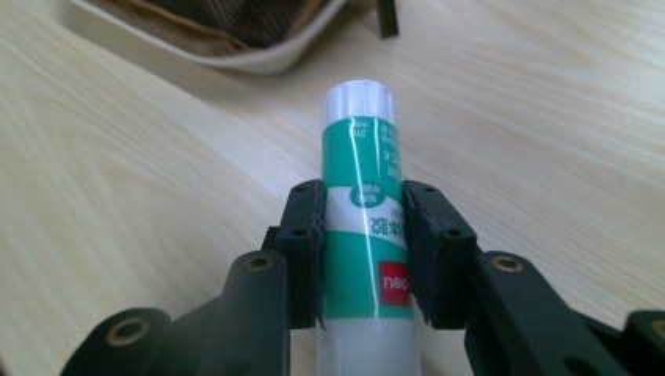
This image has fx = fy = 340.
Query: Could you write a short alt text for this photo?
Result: A black gripper holds a green and white Deli glue stick above a pale wood-grain surface.
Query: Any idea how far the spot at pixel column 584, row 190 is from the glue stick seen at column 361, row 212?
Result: 9.5 cm.
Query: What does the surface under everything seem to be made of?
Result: It looks like light wood or a wood-grain laminate.
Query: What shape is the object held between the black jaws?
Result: A long, narrow cylinder
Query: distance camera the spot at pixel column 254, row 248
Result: 13.0 cm.
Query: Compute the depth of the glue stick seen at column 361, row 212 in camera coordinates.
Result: 8.7 cm.
